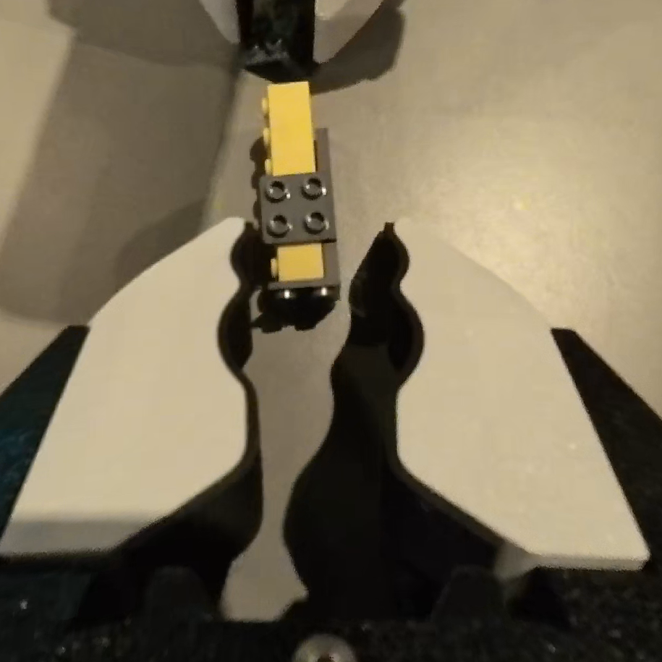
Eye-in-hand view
* **the small assembly @ column 299, row 210 to the surface at column 136, row 406 dist:** 6.2 cm
* **camera-to-grey table @ column 602, row 173 distance:** 14.9 cm
* **depth reading for the surface at column 435, row 569:** 7.8 cm
* **distance between the grey table @ column 602, row 173 and the surface at column 495, row 244:** 3.5 cm
* **camera-to-surface at column 156, row 561 distance:** 6.8 cm
* **the small assembly @ column 299, row 210 z distance from camera:** 12.6 cm
* **the surface at column 386, row 80 camera distance:** 15.3 cm
